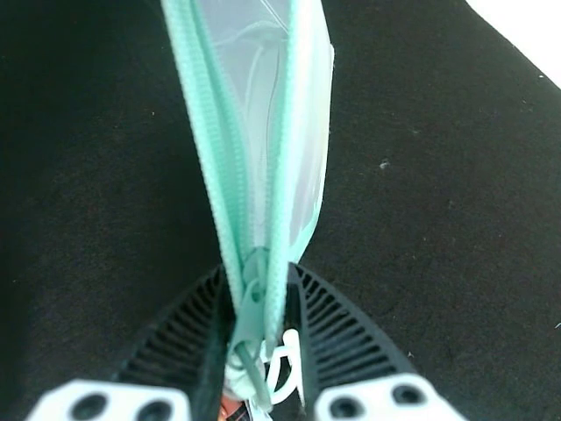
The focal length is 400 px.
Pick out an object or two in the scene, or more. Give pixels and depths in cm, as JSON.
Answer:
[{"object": "zipper slider", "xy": [251, 307], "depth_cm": 11.3}]

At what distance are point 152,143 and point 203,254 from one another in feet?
0.307

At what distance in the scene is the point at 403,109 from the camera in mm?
337

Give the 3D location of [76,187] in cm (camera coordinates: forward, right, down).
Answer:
(27.9, -13.9, -1.2)

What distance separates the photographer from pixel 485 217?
31.5 centimetres

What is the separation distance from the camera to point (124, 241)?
0.269m

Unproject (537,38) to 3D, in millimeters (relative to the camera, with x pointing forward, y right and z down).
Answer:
(347, 229, -145)

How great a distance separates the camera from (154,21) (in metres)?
0.329

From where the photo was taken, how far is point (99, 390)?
0.246ft

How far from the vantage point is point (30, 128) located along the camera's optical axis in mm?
288

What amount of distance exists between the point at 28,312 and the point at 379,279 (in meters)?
0.232

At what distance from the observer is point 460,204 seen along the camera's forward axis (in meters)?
0.316

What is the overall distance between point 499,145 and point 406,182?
0.309ft

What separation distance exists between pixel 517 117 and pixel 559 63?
2.45 inches

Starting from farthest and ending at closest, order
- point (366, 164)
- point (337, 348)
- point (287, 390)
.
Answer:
point (366, 164) → point (287, 390) → point (337, 348)

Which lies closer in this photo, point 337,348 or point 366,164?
point 337,348

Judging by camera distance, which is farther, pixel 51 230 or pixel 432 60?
pixel 432 60

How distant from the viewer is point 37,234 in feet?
0.863
